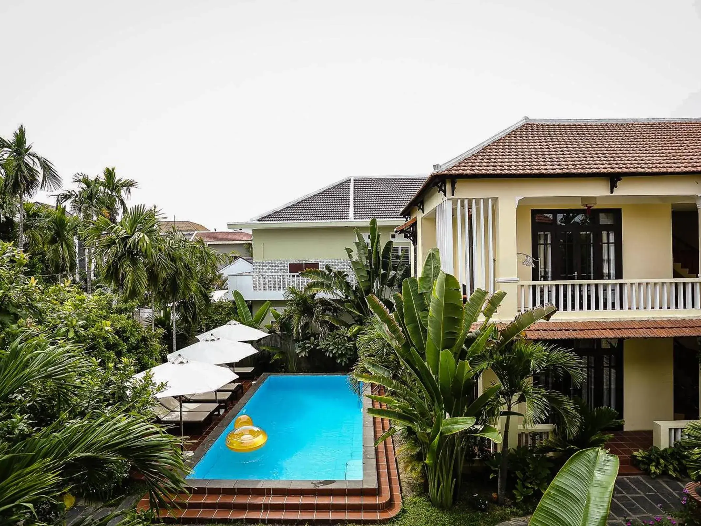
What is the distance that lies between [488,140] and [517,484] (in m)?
7.81

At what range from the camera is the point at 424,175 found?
25.5 meters

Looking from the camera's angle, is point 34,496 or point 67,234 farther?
point 67,234

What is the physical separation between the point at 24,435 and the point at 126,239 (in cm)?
919

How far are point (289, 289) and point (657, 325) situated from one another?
12456 millimetres

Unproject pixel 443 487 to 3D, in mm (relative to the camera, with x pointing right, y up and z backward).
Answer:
(1653, -3971, -7651)

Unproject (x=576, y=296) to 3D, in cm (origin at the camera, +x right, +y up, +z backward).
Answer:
(502, -73, -955)

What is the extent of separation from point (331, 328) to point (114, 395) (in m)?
12.2

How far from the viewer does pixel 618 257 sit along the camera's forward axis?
11.1m

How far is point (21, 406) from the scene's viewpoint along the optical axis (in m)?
3.94

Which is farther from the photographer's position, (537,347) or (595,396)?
(595,396)

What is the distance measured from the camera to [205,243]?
1747 centimetres

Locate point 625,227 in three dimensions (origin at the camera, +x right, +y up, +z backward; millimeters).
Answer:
(7049, 922, -10987)

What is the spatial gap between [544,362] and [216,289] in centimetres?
1996

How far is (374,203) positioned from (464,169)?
1414 centimetres

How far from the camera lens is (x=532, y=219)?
36.7 feet

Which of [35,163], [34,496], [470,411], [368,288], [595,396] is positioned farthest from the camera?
[35,163]

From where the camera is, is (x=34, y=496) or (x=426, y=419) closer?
(x=34, y=496)

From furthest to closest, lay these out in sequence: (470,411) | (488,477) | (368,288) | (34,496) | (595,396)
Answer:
(368,288)
(595,396)
(488,477)
(470,411)
(34,496)

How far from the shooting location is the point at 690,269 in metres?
12.8

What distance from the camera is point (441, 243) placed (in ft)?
35.1

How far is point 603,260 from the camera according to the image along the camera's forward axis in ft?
36.7

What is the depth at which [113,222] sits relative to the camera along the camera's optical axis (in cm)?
2014
